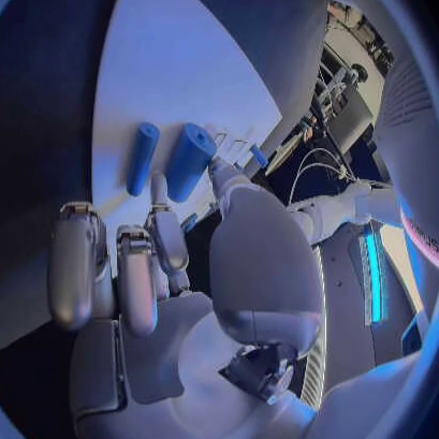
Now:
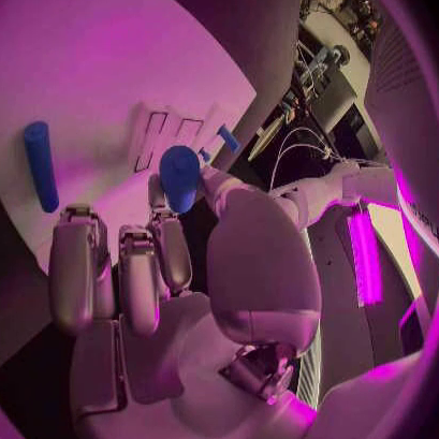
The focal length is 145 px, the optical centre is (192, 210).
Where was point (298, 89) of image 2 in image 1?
[317, 110]
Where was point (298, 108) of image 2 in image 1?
[316, 128]
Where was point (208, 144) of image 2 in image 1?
[241, 158]
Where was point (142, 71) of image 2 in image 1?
[215, 101]
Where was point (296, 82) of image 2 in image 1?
[316, 103]
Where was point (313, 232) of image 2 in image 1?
[326, 251]
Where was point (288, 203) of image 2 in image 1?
[304, 217]
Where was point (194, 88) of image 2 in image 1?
[241, 115]
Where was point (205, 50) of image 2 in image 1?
[253, 88]
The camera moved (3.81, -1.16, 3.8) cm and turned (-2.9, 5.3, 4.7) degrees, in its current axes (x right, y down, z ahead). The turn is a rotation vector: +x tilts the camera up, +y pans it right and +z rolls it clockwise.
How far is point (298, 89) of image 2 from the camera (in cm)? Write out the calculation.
In image 1: (317, 110)
Lens distortion: too large to triangulate
Depth by eye: about 50.8 cm
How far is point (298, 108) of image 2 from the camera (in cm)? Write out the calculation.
In image 1: (316, 128)
Lens distortion: too large to triangulate
Depth by eye: about 58.3 cm
